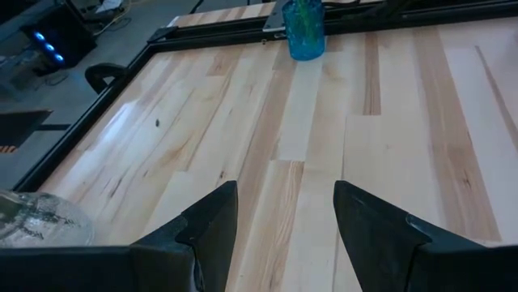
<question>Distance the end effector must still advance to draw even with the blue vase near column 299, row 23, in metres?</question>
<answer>0.363 meters</answer>
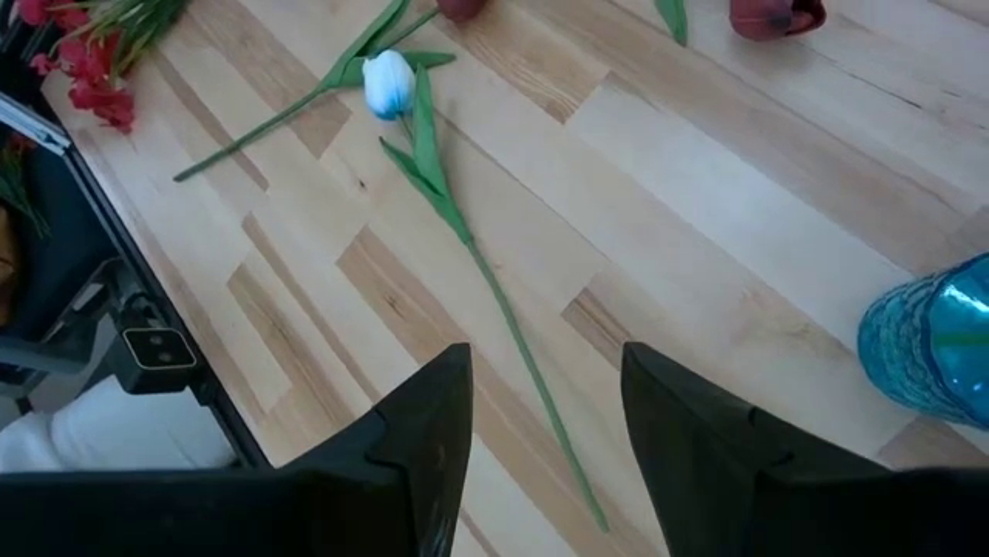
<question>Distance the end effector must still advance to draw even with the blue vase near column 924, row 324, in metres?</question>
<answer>0.054 meters</answer>
